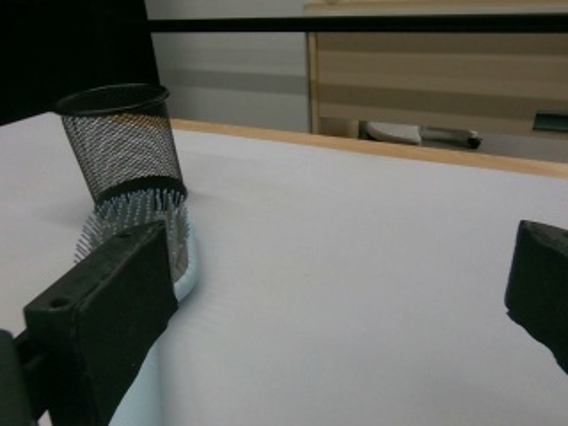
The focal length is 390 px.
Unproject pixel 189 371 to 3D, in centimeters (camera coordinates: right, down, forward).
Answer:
(-4.8, 8.2, 20.0)

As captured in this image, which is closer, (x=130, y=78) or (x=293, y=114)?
(x=130, y=78)

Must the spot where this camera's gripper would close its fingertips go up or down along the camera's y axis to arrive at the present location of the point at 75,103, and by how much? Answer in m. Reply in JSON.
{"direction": "up", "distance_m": 0.098}

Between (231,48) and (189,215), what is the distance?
143.5cm

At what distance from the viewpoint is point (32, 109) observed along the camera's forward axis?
1130 millimetres

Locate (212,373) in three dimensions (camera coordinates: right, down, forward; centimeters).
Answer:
(-3.6, 8.2, 19.8)

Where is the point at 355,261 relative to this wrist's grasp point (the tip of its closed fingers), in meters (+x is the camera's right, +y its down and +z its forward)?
(0.036, 0.028, 0.156)

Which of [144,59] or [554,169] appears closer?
[554,169]

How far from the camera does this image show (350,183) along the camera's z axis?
1.230ft

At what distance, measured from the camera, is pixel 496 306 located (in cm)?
22.0

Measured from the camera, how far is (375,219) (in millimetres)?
315

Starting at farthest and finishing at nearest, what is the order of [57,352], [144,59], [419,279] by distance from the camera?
[144,59]
[419,279]
[57,352]

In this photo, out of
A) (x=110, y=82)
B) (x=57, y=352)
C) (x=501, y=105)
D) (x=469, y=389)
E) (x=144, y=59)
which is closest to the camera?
(x=57, y=352)

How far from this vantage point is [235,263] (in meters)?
0.278

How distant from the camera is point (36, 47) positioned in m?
1.109

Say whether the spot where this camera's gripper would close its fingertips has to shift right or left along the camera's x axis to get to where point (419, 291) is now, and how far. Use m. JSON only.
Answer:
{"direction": "right", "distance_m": 0.070}

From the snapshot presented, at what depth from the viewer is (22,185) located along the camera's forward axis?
42.2 centimetres

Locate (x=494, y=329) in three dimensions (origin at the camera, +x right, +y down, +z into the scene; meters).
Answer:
(0.116, 0.064, 0.206)

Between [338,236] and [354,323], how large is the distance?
8.9 centimetres

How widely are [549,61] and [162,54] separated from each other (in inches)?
59.85

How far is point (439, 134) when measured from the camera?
2.055 m

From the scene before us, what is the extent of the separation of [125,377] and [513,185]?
367mm

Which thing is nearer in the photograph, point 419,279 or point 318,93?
point 419,279

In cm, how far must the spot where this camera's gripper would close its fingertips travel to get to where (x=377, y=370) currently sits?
11.2

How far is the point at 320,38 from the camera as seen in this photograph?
4.688 ft

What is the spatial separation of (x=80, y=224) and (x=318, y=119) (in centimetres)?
136.2

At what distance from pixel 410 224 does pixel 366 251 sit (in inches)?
2.05
